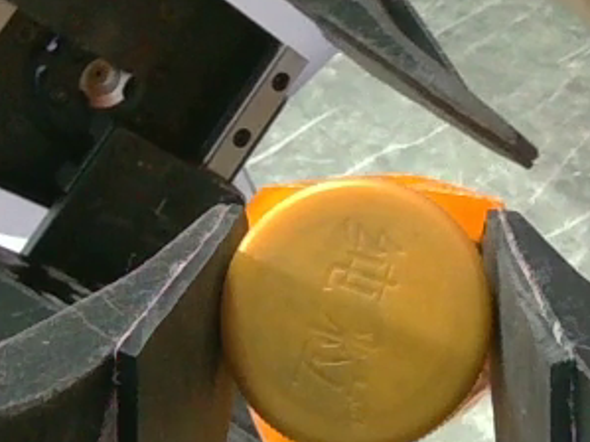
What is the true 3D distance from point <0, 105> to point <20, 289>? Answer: 1.9 inches
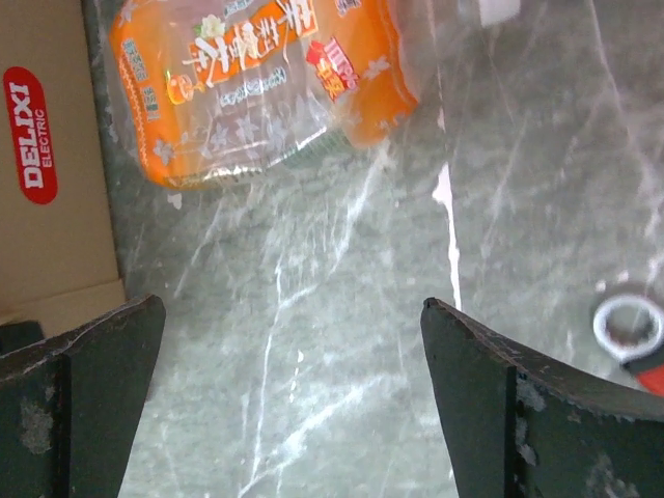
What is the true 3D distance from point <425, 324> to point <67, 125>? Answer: 10.4 inches
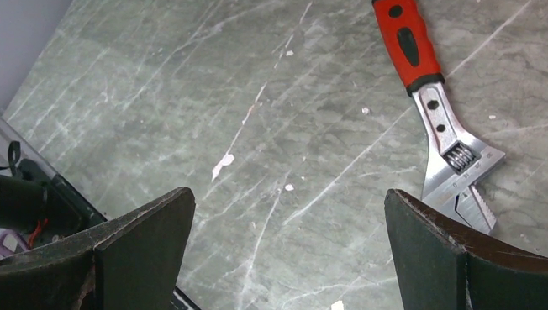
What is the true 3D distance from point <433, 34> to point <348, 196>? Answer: 6.1 inches
